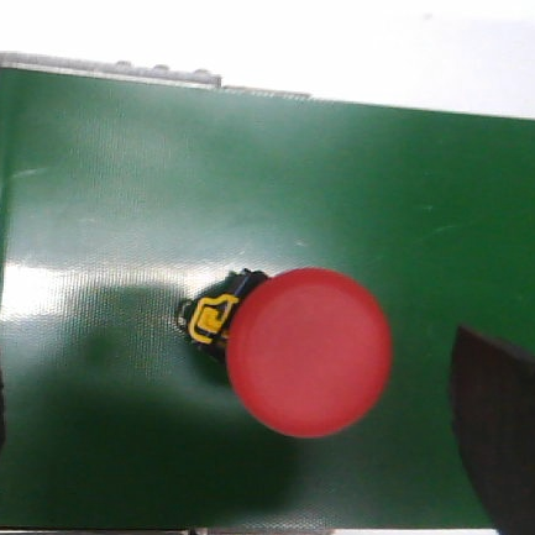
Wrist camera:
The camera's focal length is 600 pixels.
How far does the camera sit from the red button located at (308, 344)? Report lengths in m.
It's 0.144 m away.
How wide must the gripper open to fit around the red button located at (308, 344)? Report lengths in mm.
Roughly 40 mm.
